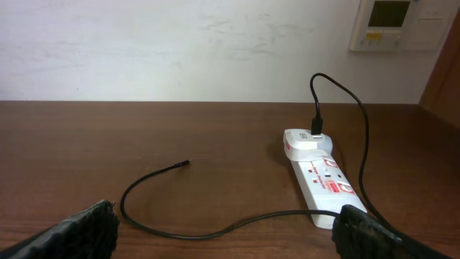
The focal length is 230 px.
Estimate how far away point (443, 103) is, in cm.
58.2
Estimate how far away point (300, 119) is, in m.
0.55
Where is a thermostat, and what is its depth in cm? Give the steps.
Position in the image: (392, 21)
Edges: (354, 25), (409, 25)
Apparent size = 409 - 354 = 55 px
Physical size ≈ 13.3 cm
Distance from the camera = focal length · physical size / apparent size = 230 · 13.3 / 55 = 55.6 cm
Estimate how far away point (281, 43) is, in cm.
56.0
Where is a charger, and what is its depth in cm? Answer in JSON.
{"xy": [307, 146], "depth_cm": 35.6}
